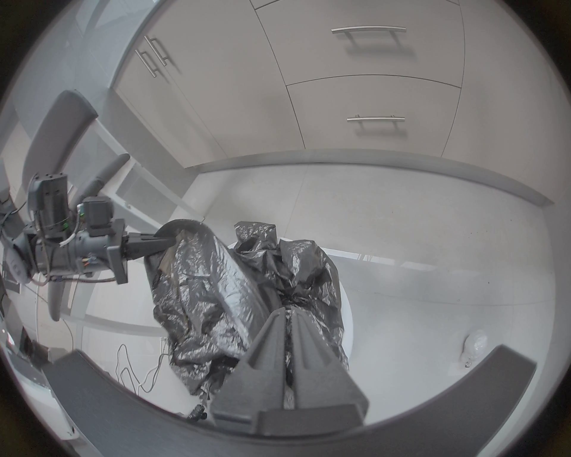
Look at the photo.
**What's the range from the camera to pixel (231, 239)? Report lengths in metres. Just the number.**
0.567

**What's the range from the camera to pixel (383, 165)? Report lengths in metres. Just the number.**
0.502

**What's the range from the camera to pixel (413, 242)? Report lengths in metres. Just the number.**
0.351

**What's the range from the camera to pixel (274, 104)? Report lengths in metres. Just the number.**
0.384

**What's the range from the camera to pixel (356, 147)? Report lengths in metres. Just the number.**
0.431

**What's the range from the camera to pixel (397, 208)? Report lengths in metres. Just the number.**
0.412

